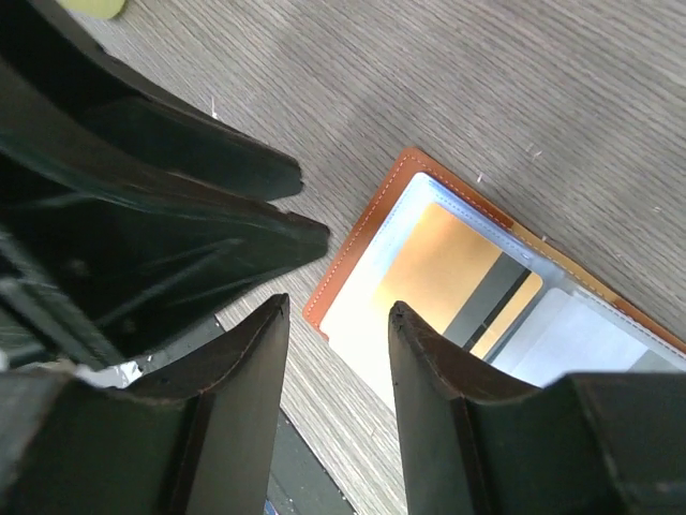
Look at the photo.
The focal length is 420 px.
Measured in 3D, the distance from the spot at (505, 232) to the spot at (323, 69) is 0.119 m.
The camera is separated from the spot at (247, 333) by 0.106 m.
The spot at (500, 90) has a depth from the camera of 0.161 m.
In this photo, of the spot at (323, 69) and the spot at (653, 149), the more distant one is the spot at (323, 69).
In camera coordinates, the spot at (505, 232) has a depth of 0.159 m.
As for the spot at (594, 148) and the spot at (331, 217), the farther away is the spot at (331, 217).
